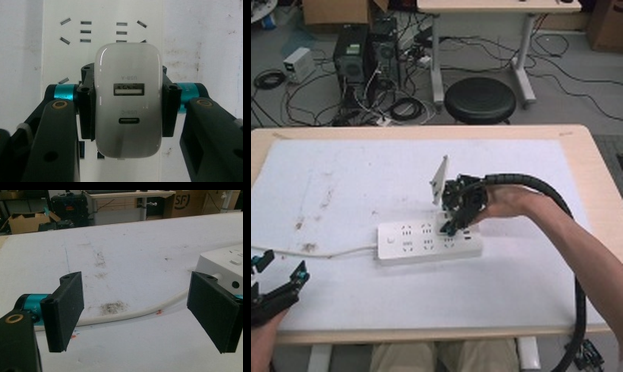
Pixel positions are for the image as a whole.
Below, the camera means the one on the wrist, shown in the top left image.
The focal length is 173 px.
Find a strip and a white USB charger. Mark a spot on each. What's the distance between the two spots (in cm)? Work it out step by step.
Strip: at (103, 16), depth ≈ 12.1 cm
White USB charger: at (127, 111), depth ≈ 9.1 cm
Difference in the image plane ≈ 6.4 cm
Depth difference = 12.1 - 9.1 = 3.0 cm
Straight-line distance = sqrt(difference in the image plane^2 + depth difference^2) = sqrt(6.4^2 + 3.0^2) = 7.1 cm
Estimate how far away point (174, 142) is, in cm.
15.2
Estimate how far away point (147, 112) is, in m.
0.09
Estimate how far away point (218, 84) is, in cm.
15.4
